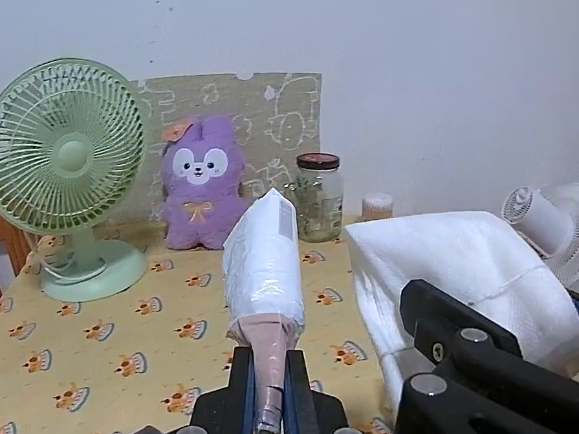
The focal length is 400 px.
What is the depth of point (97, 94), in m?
0.41
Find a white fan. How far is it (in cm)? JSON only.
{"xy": [563, 237], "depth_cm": 67.2}
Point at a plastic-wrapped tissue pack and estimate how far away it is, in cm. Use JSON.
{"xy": [265, 257], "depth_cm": 13.5}
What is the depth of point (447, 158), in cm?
77.6
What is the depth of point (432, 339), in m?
0.10
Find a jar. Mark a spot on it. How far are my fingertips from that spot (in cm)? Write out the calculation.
Where the fingertips would meet: pixel (262, 360), depth ≈ 13.1 cm
Jar: pixel (318, 198), depth ≈ 65.2 cm
Ahead = object depth - fingertip depth = 65.2 - 13.1 = 52.1 cm
Right of the fingertips ≈ 9.2 cm
Down from the fingertips ≈ -13.0 cm
Total distance = √(ahead² + right² + down²) = √(52.1² + 9.2² + (-13.0)²) = 54.5 cm
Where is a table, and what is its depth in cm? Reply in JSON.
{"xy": [103, 321], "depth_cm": 47.9}
